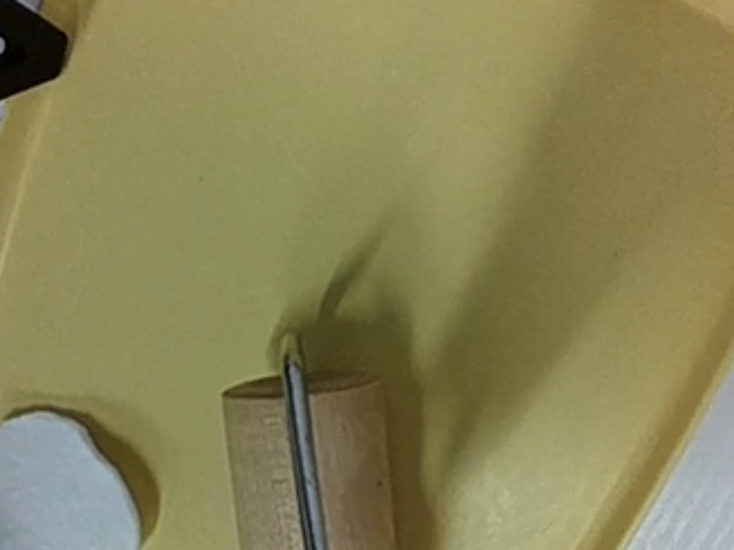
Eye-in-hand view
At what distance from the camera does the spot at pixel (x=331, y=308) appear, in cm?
21.2 cm
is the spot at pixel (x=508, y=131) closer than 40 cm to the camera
yes
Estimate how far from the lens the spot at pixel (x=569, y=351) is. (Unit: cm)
19.4 cm
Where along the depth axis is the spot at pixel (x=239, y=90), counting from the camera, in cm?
21.6 cm
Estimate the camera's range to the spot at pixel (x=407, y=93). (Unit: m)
0.202 m
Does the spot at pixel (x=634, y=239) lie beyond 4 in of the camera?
yes
